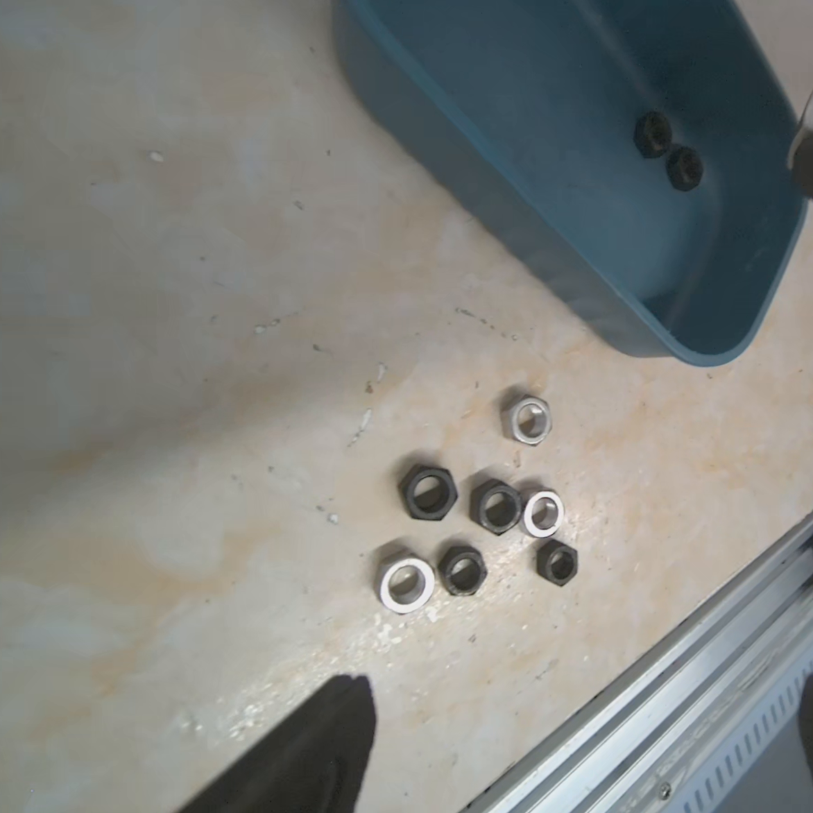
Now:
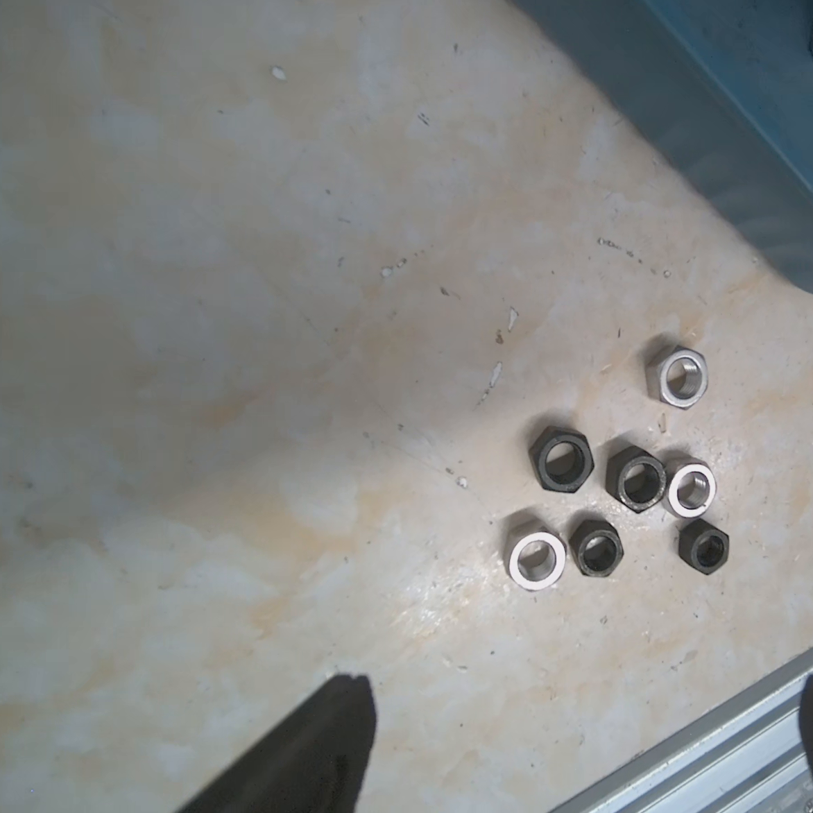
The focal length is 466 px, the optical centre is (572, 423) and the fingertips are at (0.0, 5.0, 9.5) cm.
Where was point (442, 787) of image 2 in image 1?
out of view
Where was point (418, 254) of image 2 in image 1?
[291, 315]
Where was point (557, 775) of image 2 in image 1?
[431, 800]
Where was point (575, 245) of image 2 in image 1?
[436, 312]
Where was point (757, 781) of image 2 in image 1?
[619, 775]
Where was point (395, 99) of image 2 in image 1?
[271, 187]
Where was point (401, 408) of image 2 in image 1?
[272, 452]
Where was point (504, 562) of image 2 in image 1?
[375, 590]
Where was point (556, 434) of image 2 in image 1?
[423, 469]
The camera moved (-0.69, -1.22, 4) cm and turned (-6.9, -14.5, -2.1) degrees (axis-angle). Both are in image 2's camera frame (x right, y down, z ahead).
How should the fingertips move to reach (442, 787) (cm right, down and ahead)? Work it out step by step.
Same point in image 1: out of view, so can't triangulate
Estimated depth ≈ 20.5 cm
Right of the camera ≈ -5.8 cm
Down from the camera ≈ 15.0 cm
Offset = (right, down, depth) - fingertips = (-5.8, 15.0, 20.5) - (0.0, 5.0, 9.5) = (-5.8, 10.0, 11.0) cm
Between the fingers? no
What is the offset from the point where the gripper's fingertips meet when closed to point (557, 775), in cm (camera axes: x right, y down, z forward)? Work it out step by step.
Same point in image 1: (431, 800)
Lens distortion: small
With the camera's turn undone = (431, 800) rotated by (6.9, 14.5, 2.1) degrees = (548, 699)
Parallax in y = 699 - 775 = -76 px
Pixels from centre = 699 - 423 = 276 px
Depth = (focal length · move down - pixels from centre · move ahead) / parallax = (466 · (-1.22) - 276 · 4) / (-76) = (-568.52 - 1104) / (-76) = -1672.52 / (-76) = 22.0 cm
Right of the camera ≈ -0.8 cm
Down from the camera ≈ 15.5 cm
Offset = (right, down, depth) - fingertips = (-0.8, 15.5, 22.0) - (0.0, 5.0, 9.5) = (-0.8, 10.5, 12.5) cm
Between the fingers? no
